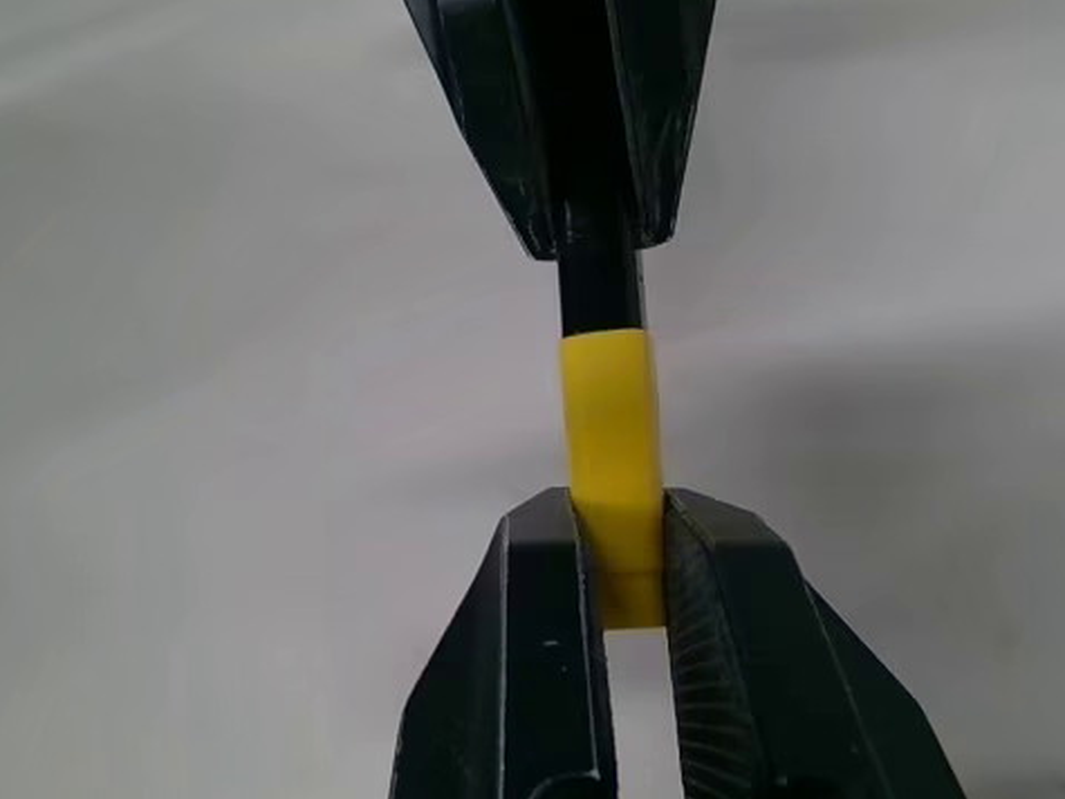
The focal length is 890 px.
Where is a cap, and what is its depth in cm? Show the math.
Location: (606, 423)
Opposite edges: (605, 331), (625, 627)
Span in pixels = sqrt((625 - 605)**2 + (627 - 331)**2) = 297 px
Physical span ~ 3.1 cm
Depth = focal length * physical span / span in pixels = 890 * 3.1 / 297 = 9.3 cm
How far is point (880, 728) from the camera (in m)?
0.063
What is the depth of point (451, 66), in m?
0.095
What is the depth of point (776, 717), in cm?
6.2
